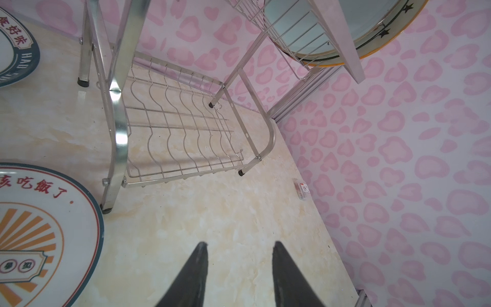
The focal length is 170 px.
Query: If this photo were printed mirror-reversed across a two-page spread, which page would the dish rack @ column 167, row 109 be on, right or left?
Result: Right.
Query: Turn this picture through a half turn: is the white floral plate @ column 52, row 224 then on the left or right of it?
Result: Right.
